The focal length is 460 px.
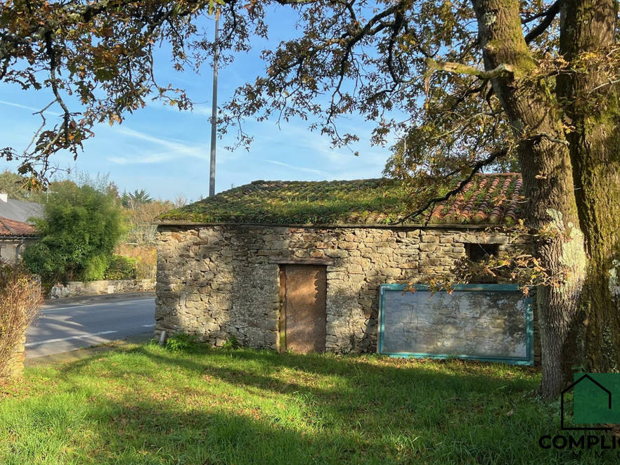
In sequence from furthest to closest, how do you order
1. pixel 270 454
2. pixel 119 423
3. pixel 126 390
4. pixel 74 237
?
pixel 74 237 > pixel 126 390 > pixel 119 423 > pixel 270 454

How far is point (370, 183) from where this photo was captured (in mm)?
12916

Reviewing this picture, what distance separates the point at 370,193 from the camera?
1184 centimetres

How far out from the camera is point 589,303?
4619 millimetres

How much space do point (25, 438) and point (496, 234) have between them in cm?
812

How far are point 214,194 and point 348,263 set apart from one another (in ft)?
20.2

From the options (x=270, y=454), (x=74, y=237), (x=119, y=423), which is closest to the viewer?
(x=270, y=454)

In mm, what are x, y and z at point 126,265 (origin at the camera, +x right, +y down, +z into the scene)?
(-10463, 1873, 26727)

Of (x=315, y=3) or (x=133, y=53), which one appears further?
(x=315, y=3)

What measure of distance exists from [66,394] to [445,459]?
201 inches

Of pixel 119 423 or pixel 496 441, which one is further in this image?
pixel 119 423

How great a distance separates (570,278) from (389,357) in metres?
5.39

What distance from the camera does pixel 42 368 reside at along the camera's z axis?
337 inches

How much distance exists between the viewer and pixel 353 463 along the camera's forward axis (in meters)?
4.04

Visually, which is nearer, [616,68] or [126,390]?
[616,68]

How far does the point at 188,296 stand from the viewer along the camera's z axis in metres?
11.2

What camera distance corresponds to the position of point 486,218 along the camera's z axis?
912 cm

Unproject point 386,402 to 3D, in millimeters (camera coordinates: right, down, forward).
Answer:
(998, 2228, 6034)

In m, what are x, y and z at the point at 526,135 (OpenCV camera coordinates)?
(2.15, -0.97, 4.58)

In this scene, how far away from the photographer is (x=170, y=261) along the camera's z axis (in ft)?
37.4

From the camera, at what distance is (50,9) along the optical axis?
4448mm

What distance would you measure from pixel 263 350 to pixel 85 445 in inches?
239

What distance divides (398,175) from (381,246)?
13.6 ft
